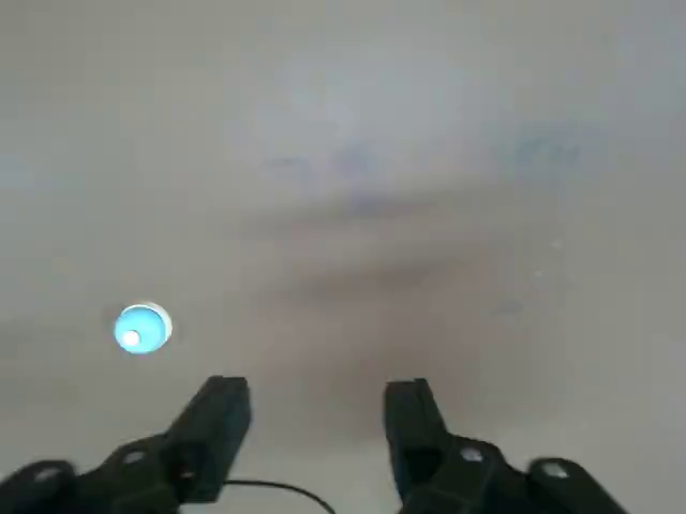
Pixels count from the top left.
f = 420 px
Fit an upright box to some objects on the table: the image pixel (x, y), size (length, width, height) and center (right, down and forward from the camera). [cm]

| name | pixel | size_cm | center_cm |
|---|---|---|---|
| blue round cap | [138, 329] | [5.6, 5.3, 3.9] | [-24.3, 8.7, 50.7] |

